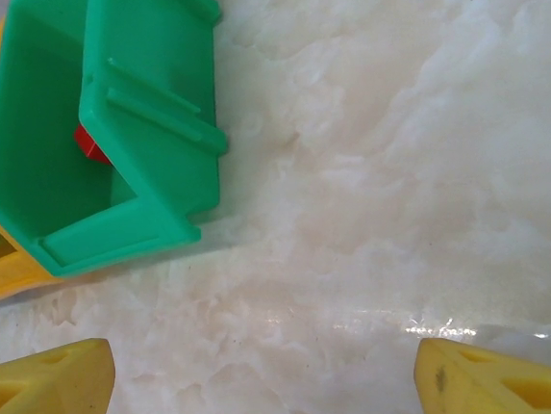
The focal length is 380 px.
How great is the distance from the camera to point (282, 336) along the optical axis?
158 mm

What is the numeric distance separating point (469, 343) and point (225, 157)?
14.0 cm

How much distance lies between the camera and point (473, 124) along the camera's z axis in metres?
0.131

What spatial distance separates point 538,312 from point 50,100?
27.6cm

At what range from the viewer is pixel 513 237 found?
0.383 feet

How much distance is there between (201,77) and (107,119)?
0.276 feet

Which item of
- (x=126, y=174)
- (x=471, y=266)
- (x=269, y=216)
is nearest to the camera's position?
(x=471, y=266)

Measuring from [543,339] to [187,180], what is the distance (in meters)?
0.144

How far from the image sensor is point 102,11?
154 millimetres

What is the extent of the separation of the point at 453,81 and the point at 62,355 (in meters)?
0.147

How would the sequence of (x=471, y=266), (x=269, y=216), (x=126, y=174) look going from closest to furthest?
(x=471, y=266), (x=126, y=174), (x=269, y=216)

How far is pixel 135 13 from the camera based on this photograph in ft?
0.567

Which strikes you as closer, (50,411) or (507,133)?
(50,411)

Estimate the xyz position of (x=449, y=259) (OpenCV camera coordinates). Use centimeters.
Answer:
(5.7, 1.7, 12.6)

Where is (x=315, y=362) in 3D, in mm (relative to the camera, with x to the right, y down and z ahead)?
(16, 60, 146)

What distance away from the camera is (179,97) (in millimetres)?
173

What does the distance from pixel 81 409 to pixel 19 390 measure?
0.048ft

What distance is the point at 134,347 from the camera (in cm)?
21.6

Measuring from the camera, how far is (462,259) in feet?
0.406

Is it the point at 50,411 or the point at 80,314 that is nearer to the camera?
the point at 50,411

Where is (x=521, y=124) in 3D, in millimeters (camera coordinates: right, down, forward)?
(78, -26, 122)

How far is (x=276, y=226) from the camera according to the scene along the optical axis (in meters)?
0.172

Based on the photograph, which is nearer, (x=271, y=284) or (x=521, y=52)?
(x=521, y=52)
